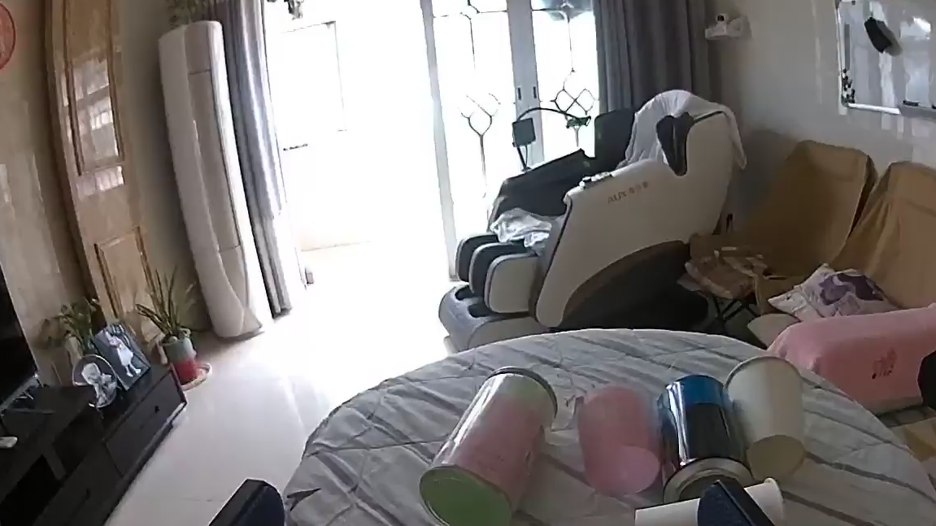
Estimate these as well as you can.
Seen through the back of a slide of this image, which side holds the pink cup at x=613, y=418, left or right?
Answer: Left.
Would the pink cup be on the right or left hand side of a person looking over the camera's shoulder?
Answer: Right.
